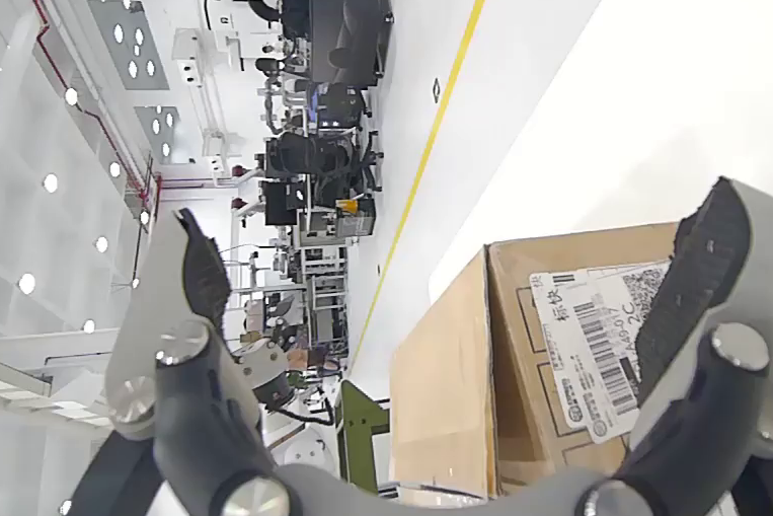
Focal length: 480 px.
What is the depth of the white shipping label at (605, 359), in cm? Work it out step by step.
True size ~ 8.5 cm
Opposite edges: (597, 268), (612, 439)
Size in pixels = sqrt((612 - 597)**2 + (439 - 268)**2) = 172 px
Depth = focal length * true size / size in pixels = 480 * 8.5 / 172 = 23.7 cm
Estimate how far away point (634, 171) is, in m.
0.37
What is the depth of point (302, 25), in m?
3.58
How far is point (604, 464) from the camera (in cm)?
22.1
